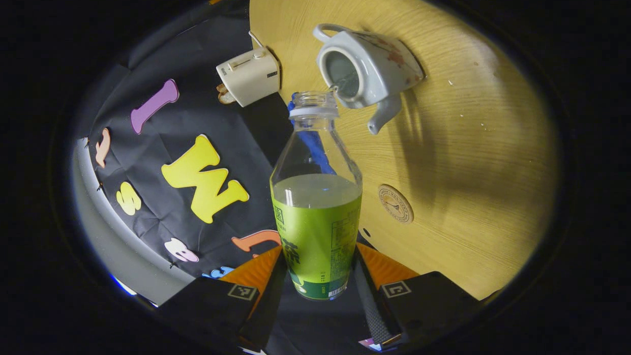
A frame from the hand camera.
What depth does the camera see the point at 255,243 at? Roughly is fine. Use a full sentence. Looking through the camera, the point at 255,243 is about 0.67 m away.
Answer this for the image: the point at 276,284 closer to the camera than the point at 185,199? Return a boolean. True
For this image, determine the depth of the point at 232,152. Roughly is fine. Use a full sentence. The point at 232,152 has a depth from the camera of 0.56 m.
